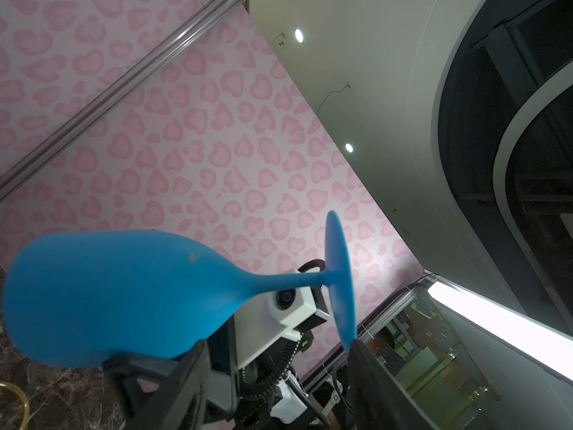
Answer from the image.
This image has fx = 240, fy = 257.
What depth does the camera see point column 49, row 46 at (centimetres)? Depth: 45.1 cm.
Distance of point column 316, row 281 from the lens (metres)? Maybe 0.144 m.
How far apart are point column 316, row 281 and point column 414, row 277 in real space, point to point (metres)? Straight line: 0.853 m.
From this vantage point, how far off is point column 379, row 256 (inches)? 33.2 in.
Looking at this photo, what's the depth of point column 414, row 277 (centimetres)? Roughly 86.1 cm.
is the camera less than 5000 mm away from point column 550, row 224 yes
